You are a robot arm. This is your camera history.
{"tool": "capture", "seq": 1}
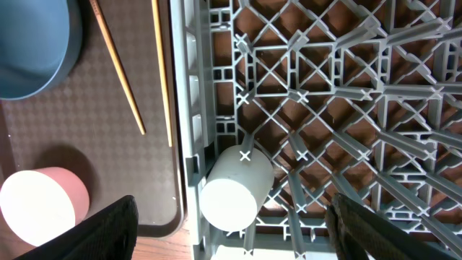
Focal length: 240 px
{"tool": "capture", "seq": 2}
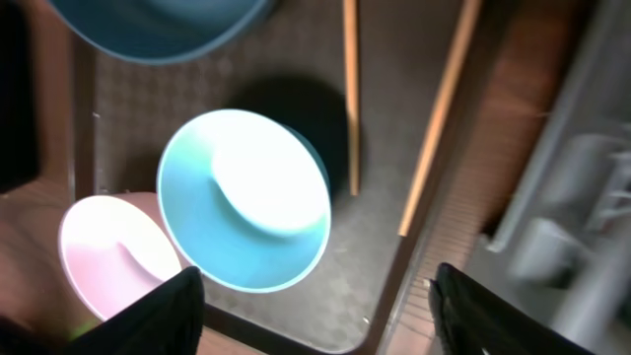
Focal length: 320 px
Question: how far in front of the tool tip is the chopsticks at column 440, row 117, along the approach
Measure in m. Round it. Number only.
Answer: 0.12

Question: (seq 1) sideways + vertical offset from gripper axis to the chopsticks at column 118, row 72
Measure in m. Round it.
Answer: 0.15 to the left / 0.01 up

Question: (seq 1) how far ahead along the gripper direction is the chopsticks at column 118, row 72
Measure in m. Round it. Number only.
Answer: 0.25

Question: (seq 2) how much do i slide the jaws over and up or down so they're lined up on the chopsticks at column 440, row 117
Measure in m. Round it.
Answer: 0.08 to the right / 0.02 up

